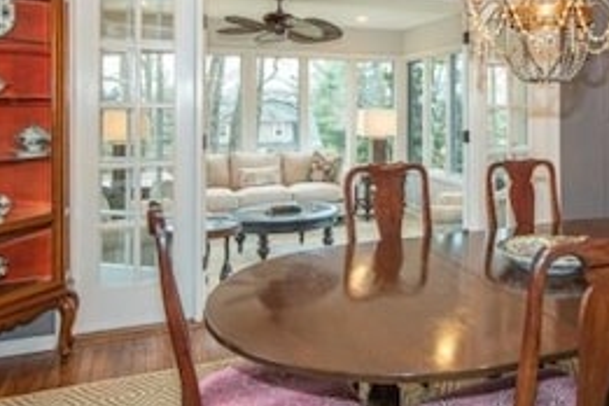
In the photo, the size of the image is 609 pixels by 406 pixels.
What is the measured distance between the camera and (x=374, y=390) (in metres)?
1.98

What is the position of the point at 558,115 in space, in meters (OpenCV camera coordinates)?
(1.88, -0.63, 4.58)

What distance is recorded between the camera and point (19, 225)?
3.35 metres

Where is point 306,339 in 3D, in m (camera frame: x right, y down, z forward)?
(0.02, 0.31, 1.68)

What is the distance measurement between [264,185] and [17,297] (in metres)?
4.11

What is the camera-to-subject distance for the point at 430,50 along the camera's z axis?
288 inches

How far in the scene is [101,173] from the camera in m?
3.89

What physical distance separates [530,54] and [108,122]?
2.44 m

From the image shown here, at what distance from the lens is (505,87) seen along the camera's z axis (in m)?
4.53

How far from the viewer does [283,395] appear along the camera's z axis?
1917 millimetres

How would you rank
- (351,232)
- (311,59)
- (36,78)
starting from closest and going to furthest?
(351,232) < (36,78) < (311,59)

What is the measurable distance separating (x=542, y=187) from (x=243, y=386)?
125 inches

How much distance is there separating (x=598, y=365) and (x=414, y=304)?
1.98ft

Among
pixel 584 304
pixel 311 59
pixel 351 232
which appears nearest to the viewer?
pixel 584 304

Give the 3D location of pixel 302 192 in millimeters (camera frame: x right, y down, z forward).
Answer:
(30, -142, 7144)

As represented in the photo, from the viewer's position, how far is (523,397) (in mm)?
1388

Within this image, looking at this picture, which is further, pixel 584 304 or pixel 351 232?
pixel 351 232

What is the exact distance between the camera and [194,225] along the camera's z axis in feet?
13.3

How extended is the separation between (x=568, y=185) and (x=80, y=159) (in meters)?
3.20

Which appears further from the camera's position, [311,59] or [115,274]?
[311,59]

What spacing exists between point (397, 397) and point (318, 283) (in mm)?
417

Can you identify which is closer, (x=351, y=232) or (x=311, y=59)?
(x=351, y=232)

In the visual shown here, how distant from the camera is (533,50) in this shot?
222 centimetres
